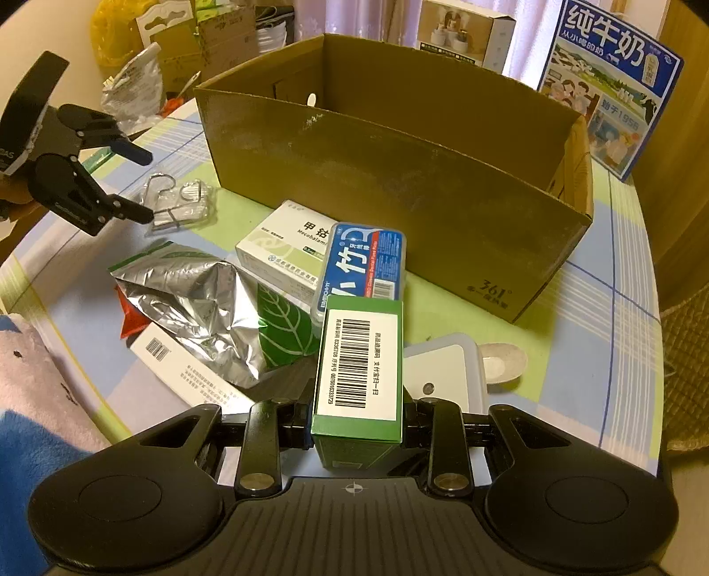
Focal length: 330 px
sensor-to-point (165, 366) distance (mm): 184
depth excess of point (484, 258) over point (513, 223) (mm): 37
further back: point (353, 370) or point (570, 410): point (570, 410)
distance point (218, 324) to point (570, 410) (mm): 278
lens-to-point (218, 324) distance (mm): 212
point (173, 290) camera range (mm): 215
